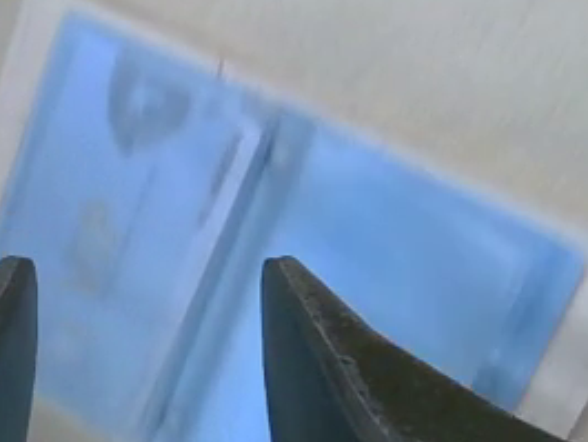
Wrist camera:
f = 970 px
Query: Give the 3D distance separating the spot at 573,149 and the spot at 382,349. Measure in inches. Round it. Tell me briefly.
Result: About 4 in.
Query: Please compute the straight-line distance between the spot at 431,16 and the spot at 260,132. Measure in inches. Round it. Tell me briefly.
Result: Just about 2 in.
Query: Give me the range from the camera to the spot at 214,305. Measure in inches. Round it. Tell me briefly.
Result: It's 9 in away.
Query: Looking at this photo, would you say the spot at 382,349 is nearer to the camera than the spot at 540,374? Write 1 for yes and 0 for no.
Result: 1
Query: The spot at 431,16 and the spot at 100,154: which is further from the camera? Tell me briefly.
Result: Looks like the spot at 100,154.
